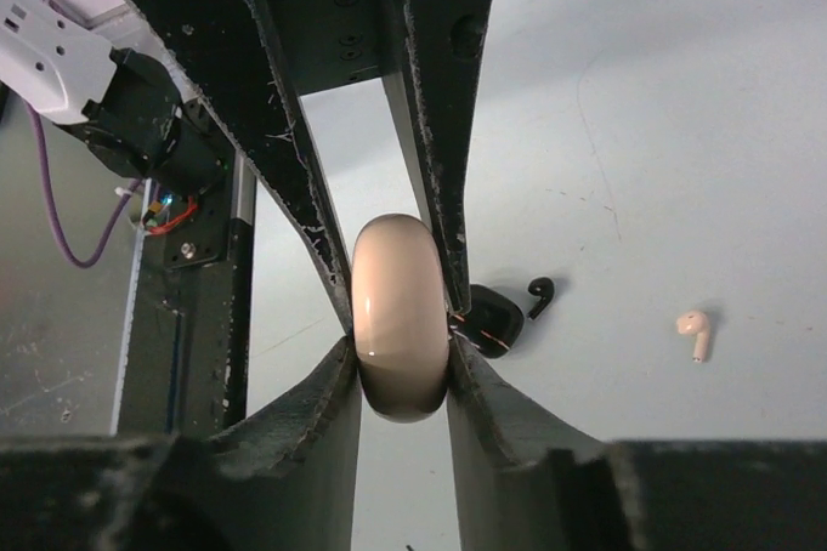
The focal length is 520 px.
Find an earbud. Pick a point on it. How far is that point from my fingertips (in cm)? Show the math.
Where the fingertips would meet: at (405, 347), depth ≈ 14.9 cm
Earbud: at (694, 324), depth ≈ 32.4 cm
Forward = object depth - fingertip depth = 32.4 - 14.9 = 17.5 cm
Right of the fingertips ≈ 17.9 cm
Down from the fingertips ≈ 0.6 cm
Straight-line distance = sqrt(forward^2 + right^2 + down^2) = sqrt(17.5^2 + 17.9^2 + 0.6^2) = 25.0 cm
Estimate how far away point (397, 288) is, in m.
0.120
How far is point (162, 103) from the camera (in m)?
0.432
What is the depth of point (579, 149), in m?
0.399
